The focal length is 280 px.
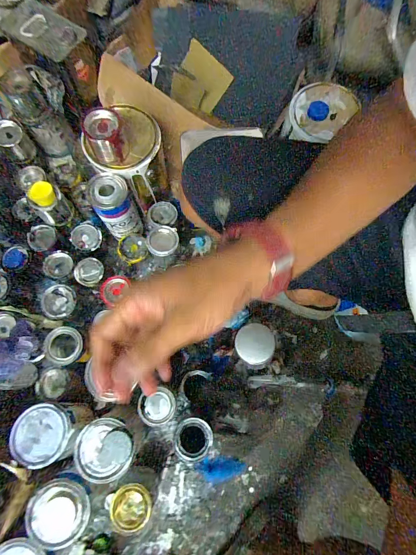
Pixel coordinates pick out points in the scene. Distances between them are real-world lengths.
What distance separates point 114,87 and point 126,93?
0.092 feet

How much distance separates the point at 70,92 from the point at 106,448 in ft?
2.505

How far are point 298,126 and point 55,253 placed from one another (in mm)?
617

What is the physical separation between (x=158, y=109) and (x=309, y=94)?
0.346 meters

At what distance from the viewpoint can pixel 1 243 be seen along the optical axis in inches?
26.32

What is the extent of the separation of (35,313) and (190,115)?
1.898ft

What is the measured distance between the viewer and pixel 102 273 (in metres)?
0.667

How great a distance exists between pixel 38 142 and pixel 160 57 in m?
0.411

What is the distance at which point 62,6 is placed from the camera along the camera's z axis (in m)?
0.707

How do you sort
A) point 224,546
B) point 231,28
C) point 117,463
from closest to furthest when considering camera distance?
point 117,463, point 224,546, point 231,28

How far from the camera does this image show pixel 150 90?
653 millimetres

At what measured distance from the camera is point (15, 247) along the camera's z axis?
26.32 inches

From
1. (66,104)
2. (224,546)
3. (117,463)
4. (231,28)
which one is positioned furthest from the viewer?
(231,28)

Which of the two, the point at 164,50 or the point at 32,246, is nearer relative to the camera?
the point at 32,246

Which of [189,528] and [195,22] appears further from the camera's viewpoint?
[195,22]

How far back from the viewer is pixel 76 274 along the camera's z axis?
659 millimetres

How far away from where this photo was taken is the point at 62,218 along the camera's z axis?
683 mm

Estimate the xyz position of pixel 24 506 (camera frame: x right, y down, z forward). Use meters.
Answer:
(-0.311, 0.389, 0.483)

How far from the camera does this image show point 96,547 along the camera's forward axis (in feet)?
1.913

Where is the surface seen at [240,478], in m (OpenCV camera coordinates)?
(0.074, 0.449, 0.638)

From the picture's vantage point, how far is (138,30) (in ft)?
2.551

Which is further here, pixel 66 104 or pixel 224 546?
pixel 66 104

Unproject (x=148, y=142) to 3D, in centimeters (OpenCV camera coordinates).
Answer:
(-12.6, -28.5, 60.3)
